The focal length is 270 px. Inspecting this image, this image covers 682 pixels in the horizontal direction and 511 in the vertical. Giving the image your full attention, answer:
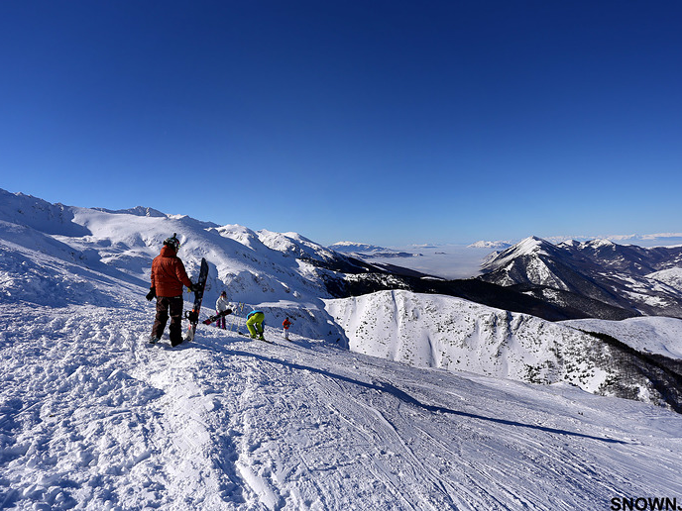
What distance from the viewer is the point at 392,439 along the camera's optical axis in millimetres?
6587

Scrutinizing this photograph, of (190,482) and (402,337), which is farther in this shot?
(402,337)

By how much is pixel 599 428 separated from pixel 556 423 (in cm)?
283

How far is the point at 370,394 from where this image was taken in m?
8.98

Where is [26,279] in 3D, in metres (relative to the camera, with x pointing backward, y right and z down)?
(-11.62, -14.24, 1.18)

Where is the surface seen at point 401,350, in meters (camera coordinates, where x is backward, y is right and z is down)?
(-53.76, 11.61, 18.78)

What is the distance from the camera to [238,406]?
610cm

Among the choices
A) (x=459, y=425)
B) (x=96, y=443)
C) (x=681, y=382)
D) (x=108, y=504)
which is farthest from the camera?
(x=681, y=382)

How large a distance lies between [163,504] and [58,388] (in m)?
4.23

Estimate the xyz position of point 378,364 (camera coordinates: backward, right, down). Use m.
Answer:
(-15.10, 1.97, 6.12)

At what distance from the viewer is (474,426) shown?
28.8 feet

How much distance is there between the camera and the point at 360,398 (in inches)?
332

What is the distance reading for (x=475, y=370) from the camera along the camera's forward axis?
4871cm

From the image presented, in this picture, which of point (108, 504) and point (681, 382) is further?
point (681, 382)

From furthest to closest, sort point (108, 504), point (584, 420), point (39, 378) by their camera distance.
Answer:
point (584, 420) → point (39, 378) → point (108, 504)

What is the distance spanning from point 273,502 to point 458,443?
523 centimetres

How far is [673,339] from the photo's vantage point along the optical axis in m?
59.3

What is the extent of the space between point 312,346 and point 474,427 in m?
9.54

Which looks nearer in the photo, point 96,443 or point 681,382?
point 96,443

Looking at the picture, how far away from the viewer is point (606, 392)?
38.9 m

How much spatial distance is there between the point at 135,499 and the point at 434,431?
6.81m

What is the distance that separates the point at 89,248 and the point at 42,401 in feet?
249

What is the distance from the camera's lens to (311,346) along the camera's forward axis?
1613cm
